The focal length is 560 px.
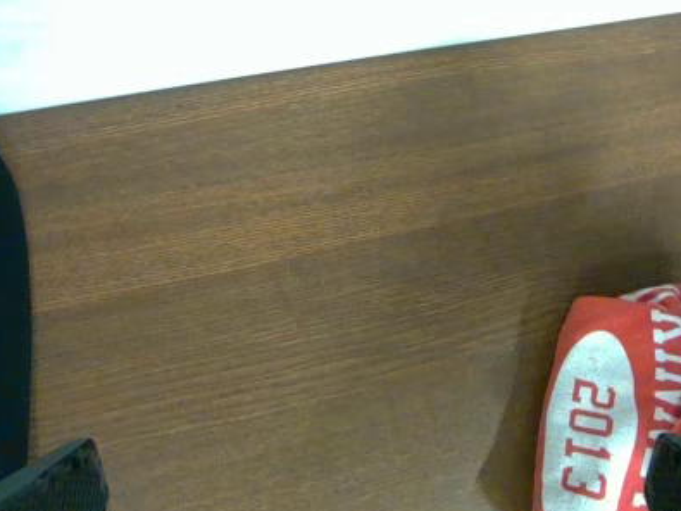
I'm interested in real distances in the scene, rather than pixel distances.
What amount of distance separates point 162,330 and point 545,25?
1.310ft

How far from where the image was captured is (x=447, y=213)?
43.8 cm

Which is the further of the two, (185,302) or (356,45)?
(356,45)

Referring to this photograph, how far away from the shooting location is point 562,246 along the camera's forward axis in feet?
1.44

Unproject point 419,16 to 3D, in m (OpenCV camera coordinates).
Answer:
(0.061, -0.181, 0.424)

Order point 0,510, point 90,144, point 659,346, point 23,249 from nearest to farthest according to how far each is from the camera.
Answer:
point 0,510
point 659,346
point 23,249
point 90,144

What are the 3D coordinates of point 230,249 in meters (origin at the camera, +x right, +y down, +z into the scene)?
(-0.080, -0.004, 0.418)

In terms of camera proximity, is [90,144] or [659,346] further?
[90,144]

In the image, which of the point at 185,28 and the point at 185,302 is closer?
the point at 185,28

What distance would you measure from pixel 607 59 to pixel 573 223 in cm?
16.1

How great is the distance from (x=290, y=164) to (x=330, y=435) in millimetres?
204

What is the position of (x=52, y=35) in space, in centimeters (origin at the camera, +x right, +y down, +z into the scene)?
(-17.8, -13.6, 36.1)

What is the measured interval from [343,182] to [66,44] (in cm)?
20.5

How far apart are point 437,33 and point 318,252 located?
0.669 feet

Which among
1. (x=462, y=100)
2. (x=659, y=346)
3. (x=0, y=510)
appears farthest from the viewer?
(x=462, y=100)

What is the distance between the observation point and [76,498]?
0.09 meters

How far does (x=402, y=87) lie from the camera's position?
18.12 inches

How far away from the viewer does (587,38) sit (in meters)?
0.49

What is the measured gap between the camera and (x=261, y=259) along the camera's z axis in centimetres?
41.8

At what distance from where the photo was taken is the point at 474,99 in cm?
46.3

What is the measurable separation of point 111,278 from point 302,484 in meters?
0.20

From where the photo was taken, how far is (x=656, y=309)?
374 millimetres

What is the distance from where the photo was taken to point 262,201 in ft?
1.41
